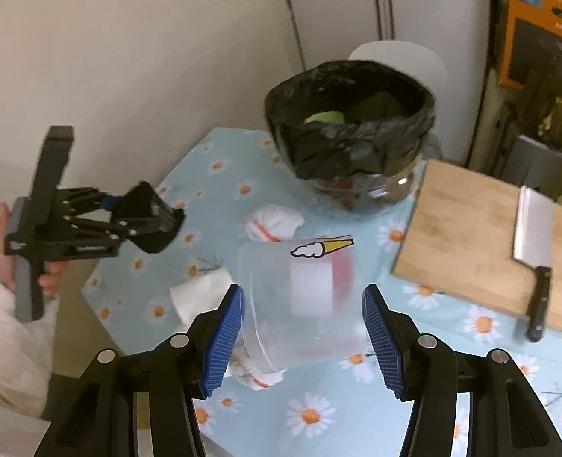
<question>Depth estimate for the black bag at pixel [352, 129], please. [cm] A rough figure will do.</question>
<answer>25 cm</answer>
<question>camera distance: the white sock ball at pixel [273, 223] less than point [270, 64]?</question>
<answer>yes</answer>
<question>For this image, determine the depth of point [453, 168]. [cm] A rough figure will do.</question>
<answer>40 cm</answer>
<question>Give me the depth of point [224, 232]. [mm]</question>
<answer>476 mm</answer>
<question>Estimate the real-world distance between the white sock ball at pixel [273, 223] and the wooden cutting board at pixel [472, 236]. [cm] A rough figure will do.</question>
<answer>31 cm</answer>
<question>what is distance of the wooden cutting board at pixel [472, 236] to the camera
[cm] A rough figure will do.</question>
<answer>32 cm</answer>
